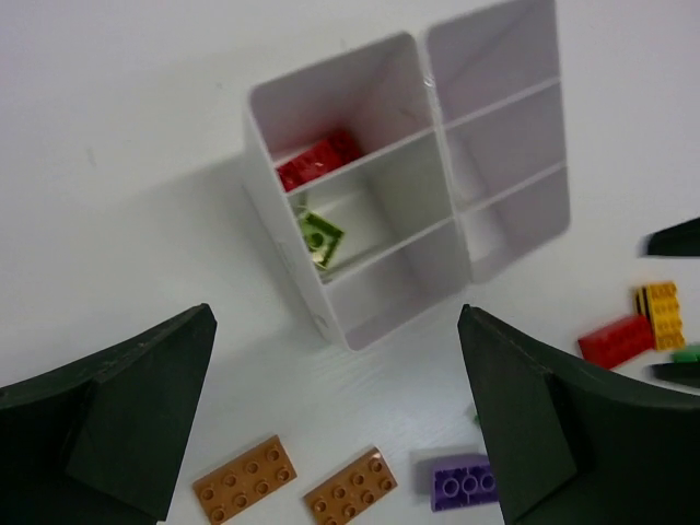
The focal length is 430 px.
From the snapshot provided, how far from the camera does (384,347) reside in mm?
335

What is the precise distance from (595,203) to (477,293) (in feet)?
0.51

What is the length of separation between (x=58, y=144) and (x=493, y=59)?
0.30 m

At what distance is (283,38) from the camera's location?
1.098 ft

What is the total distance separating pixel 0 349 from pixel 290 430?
0.19m

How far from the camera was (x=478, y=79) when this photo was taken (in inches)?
12.69

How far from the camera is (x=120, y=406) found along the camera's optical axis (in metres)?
0.09

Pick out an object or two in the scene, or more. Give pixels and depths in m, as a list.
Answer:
- lime-green lego [319,235]: 0.309 m
- red lego [317,161]: 0.311 m

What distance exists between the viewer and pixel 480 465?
328 millimetres

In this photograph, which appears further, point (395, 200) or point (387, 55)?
point (395, 200)

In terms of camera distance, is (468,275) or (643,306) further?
(643,306)

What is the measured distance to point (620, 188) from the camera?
0.42 m

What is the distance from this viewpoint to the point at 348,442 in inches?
12.64

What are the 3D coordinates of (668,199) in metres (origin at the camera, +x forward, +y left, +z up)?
(0.433, -0.321, 0.065)

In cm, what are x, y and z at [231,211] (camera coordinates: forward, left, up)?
(31.2, 9.0, 3.7)

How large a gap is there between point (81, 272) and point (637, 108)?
519 millimetres

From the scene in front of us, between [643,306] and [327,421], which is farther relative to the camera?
[643,306]

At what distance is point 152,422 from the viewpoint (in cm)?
10.5
